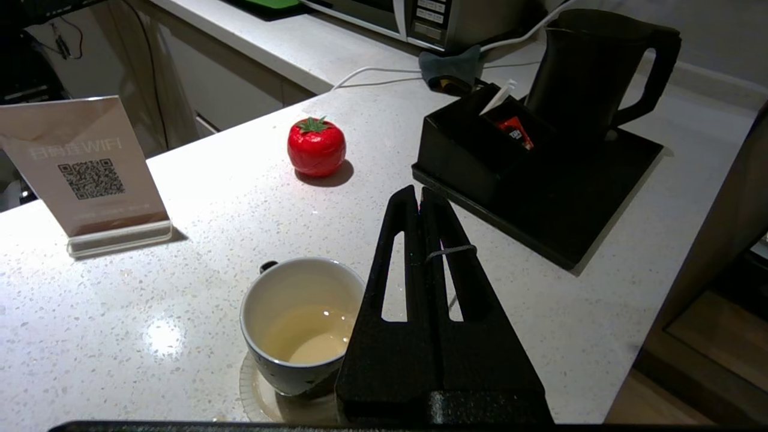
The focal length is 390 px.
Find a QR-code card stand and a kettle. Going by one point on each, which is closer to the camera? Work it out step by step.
QR-code card stand: pixel (90, 174), depth: about 37.6 cm
Kettle: pixel (591, 66), depth: about 49.5 cm
Compare the depths: 37.6 < 49.5
Closer to the camera: QR-code card stand
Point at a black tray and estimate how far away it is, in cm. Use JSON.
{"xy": [564, 210], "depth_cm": 49.5}
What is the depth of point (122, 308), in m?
0.37
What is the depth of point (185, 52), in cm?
117.1
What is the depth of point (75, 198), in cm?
38.5
